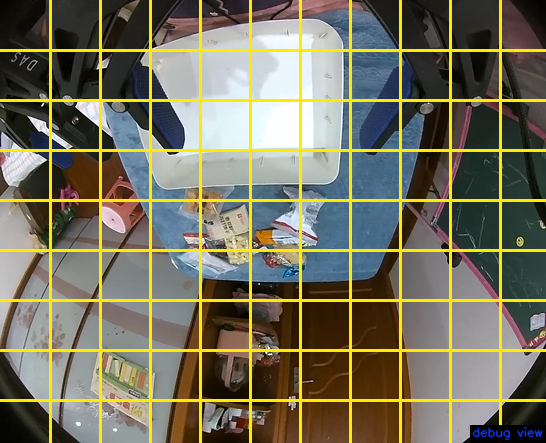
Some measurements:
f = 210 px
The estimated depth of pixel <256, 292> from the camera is 120.3 cm.
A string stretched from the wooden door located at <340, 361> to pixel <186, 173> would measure 144.4 cm.
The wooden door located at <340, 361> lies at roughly 110.4 cm from the camera.
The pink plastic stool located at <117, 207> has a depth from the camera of 105.5 cm.
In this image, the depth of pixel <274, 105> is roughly 32.0 cm.
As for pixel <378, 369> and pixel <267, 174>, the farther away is pixel <378, 369>.
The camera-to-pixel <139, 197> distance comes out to 46.6 cm.
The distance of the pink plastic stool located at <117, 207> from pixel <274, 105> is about 124.7 cm.
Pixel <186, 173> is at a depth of 36.7 cm.
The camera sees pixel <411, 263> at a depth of 123.4 cm.
